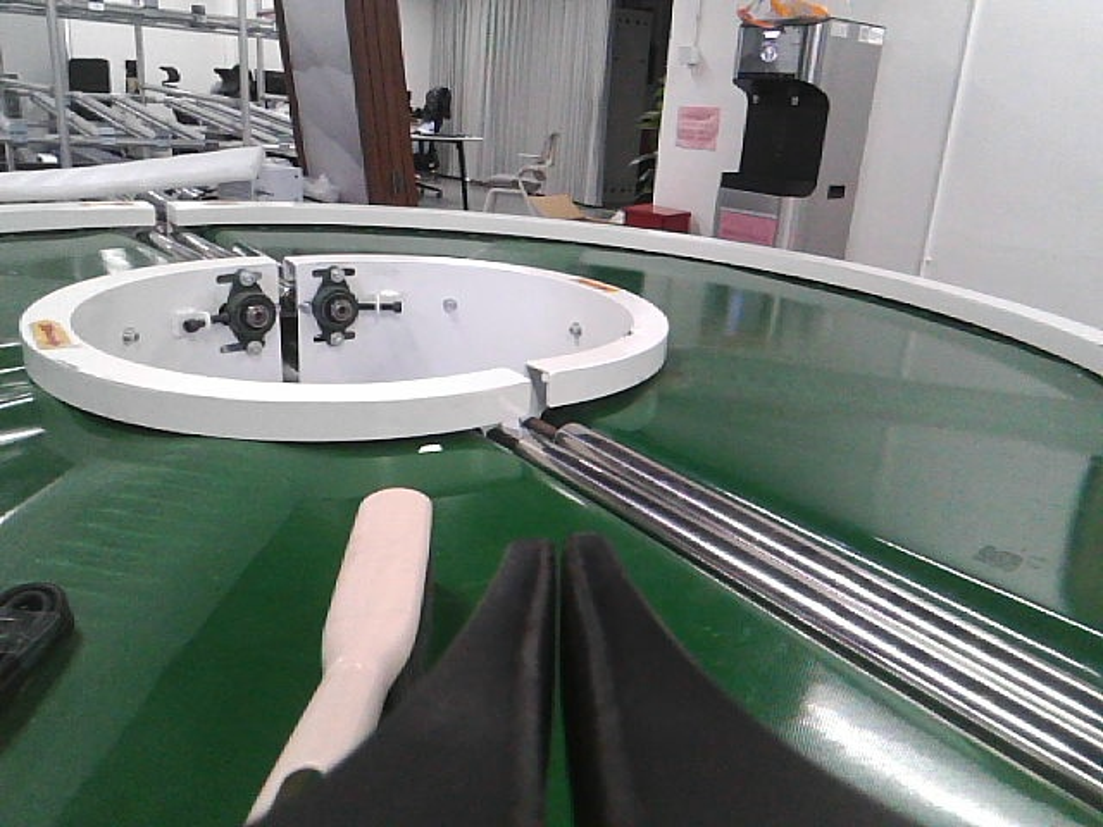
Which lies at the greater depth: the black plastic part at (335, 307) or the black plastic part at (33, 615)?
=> the black plastic part at (335, 307)
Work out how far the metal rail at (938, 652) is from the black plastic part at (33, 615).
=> 43.4 centimeters
